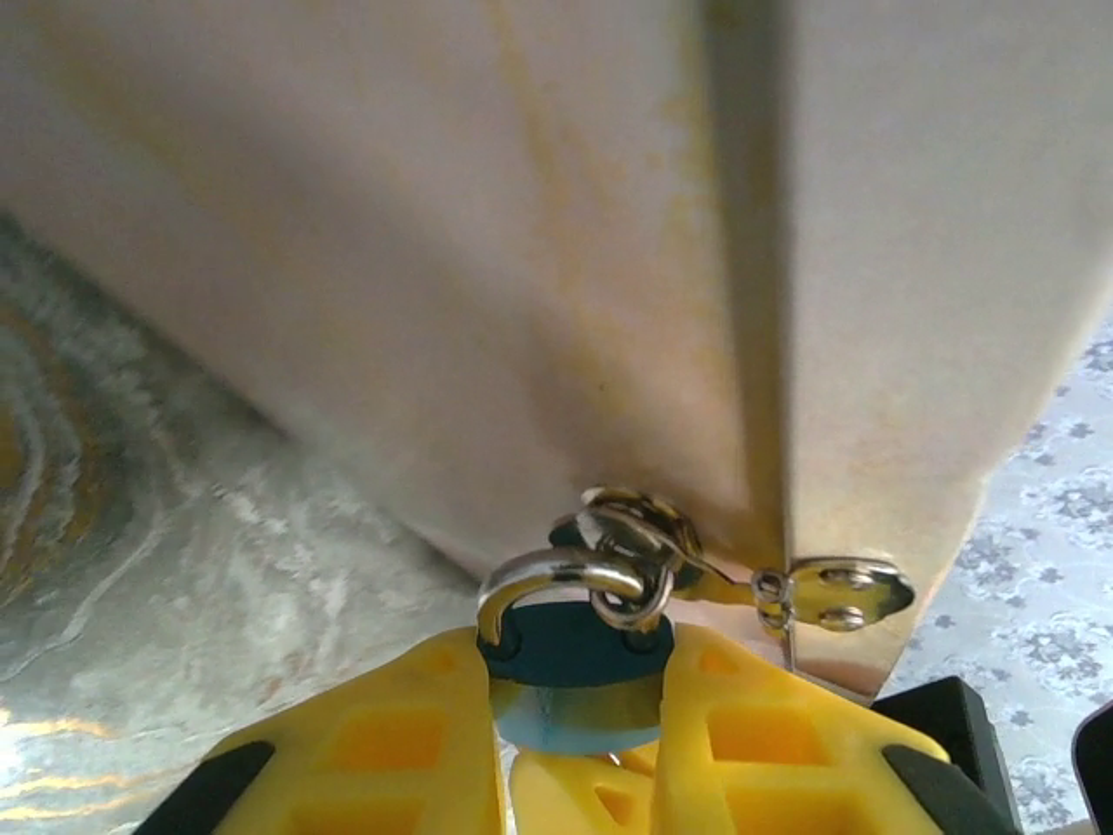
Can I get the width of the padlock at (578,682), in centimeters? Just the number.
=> 2.3
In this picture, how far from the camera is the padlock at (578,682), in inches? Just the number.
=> 3.3
